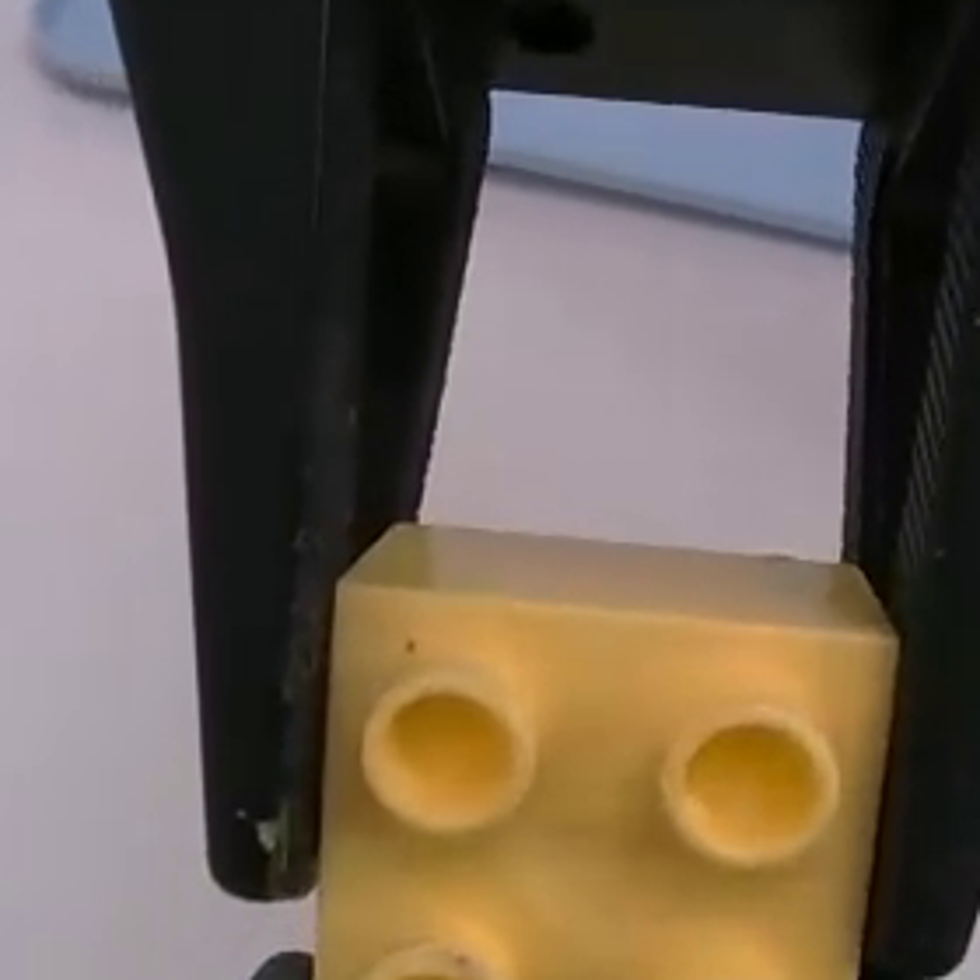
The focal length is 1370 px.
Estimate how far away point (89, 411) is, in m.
0.41
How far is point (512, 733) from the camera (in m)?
0.07
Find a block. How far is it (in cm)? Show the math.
Location: (610, 750)
Opposite edges: (323, 847), (862, 908)
Apparent span = √((862 - 323)² + (908 - 847)²) = 542 px
Real span ≈ 3.1 cm
Depth = focal length × real span / apparent span = 1370 × 3.1 / 542 = 7.8 cm
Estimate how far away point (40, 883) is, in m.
0.33
